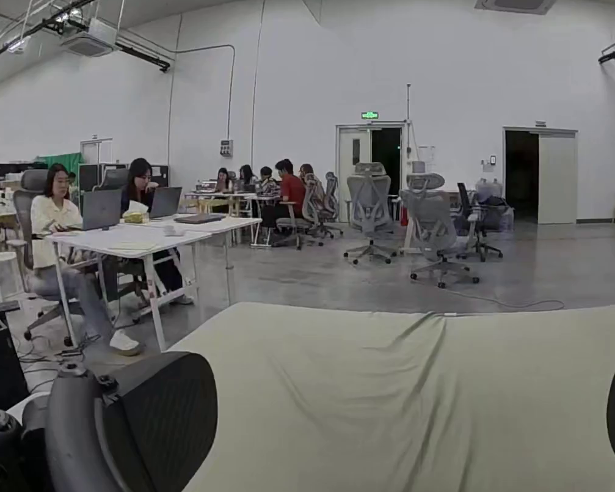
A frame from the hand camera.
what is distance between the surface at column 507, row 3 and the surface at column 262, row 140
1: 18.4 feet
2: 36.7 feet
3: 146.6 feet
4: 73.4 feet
1: 18.4 feet
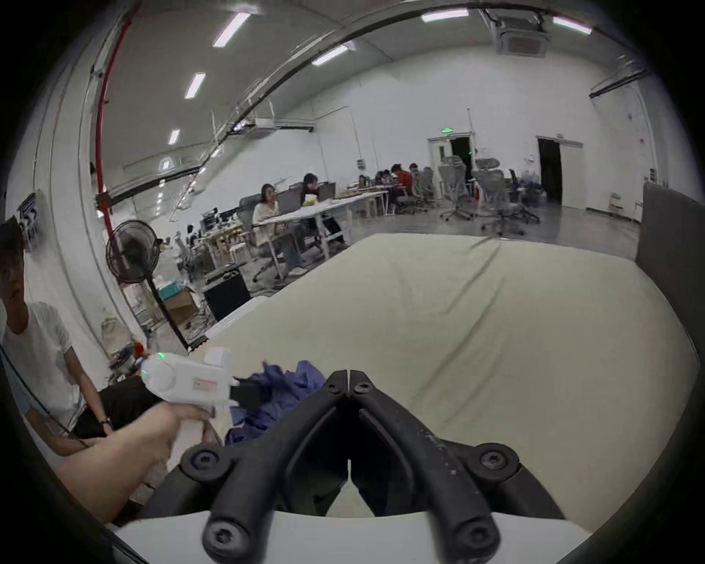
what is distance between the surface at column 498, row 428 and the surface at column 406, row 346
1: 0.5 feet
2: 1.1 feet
2: 1.1 feet
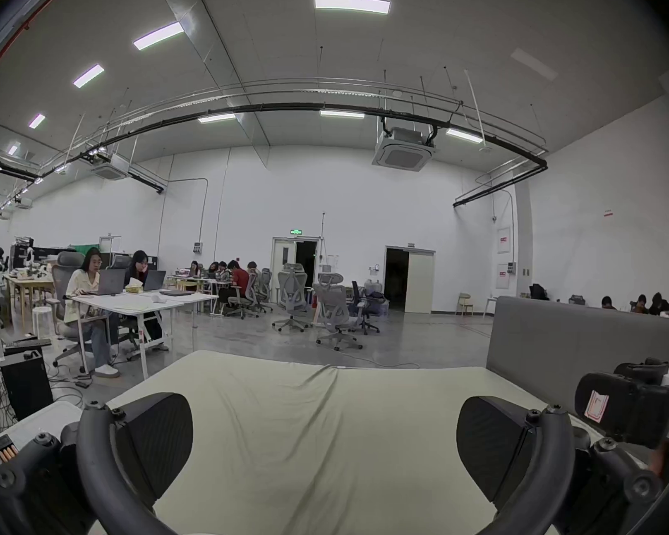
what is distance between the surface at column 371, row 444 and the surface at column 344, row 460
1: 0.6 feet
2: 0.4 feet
2: 0.4 feet
